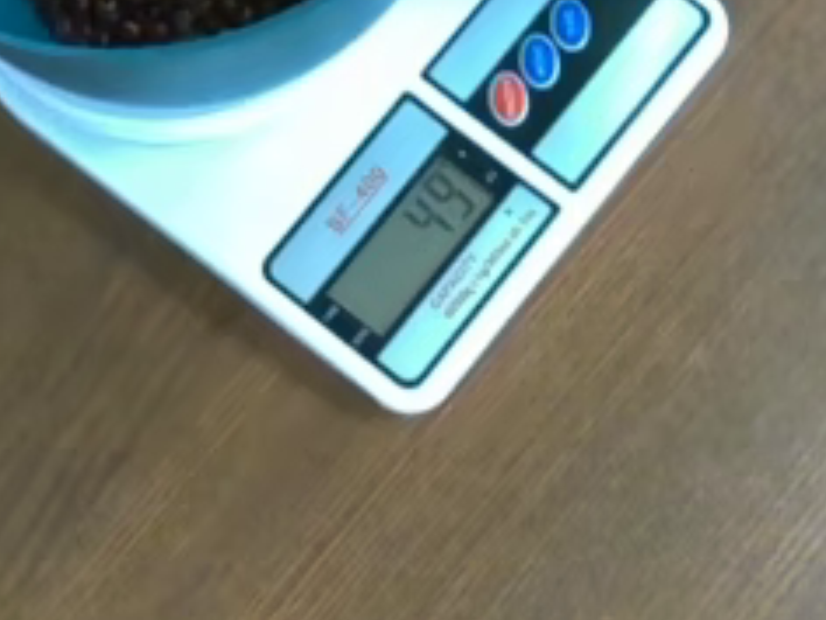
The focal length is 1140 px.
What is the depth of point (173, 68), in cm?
26.0
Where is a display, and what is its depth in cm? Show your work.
Position in the image: (446, 201)
Endpoints: (354, 314), (468, 176)
Size in pixels = √((468 − 354)² + (314 − 176)²) = 179 px
Real size ≈ 5.1 cm
Distance = focal length × real size / size in pixels = 1140 × 5.1 / 179 = 32.5 cm
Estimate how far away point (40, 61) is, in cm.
25.9
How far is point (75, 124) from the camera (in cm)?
33.0
